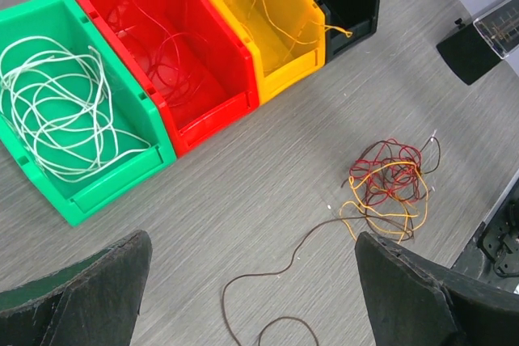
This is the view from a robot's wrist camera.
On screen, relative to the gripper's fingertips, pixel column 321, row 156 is higher.
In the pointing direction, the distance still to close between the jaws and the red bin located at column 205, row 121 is 22cm.
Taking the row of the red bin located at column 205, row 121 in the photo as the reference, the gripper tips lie below it.
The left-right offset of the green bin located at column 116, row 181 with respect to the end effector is 14cm left.
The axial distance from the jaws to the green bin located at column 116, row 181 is 14cm.
